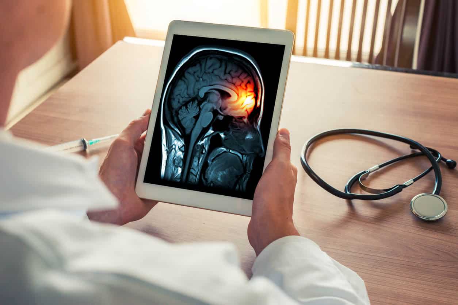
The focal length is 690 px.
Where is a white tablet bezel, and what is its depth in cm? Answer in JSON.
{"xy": [220, 34], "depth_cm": 91.9}
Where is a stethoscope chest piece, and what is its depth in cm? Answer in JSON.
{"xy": [428, 206], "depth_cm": 88.0}
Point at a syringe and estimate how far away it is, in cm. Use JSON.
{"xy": [79, 144], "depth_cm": 99.0}
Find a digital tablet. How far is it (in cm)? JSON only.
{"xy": [214, 116], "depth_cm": 89.8}
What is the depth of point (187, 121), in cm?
90.3
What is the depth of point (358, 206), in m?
0.90
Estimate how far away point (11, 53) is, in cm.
64.4
